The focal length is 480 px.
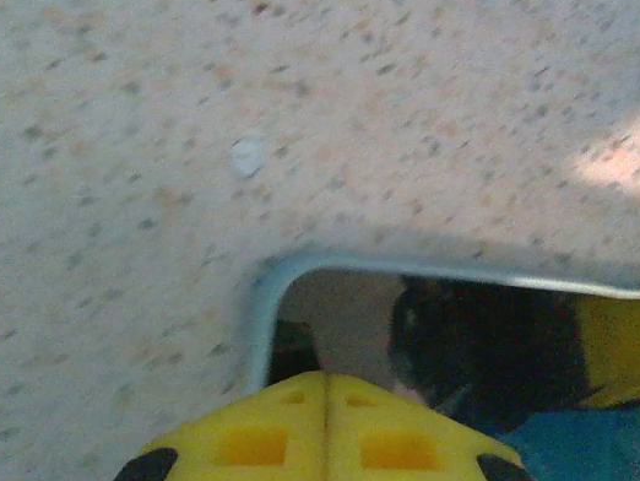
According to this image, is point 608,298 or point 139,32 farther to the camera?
point 608,298

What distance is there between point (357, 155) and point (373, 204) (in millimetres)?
12

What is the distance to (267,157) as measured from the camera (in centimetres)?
10.3

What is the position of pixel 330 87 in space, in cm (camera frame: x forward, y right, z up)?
(10.7, 0.2, 3.5)

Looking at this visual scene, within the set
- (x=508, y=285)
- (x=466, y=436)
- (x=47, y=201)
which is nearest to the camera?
(x=466, y=436)

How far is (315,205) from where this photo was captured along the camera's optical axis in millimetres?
107

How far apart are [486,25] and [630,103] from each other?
0.056 meters

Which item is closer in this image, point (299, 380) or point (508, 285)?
point (299, 380)

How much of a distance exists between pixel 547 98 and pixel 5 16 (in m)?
0.128

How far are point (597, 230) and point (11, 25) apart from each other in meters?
0.151

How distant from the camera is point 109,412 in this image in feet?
0.308

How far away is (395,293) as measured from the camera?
0.109 meters

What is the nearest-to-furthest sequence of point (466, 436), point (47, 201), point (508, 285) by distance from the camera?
point (466, 436), point (47, 201), point (508, 285)

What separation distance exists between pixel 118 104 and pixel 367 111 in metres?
0.054

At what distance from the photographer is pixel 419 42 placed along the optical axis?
115 millimetres

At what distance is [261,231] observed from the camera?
0.103 meters

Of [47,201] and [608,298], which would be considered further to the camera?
[608,298]

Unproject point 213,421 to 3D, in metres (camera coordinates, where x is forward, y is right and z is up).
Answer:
(0.072, -0.016, -0.027)

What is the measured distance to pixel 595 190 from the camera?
0.449 ft

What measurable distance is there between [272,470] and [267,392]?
0.071ft

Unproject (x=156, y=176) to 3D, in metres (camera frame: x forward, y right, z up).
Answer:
(0.095, -0.033, 0.013)

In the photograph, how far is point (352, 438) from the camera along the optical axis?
68mm

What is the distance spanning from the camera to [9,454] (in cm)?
8.8
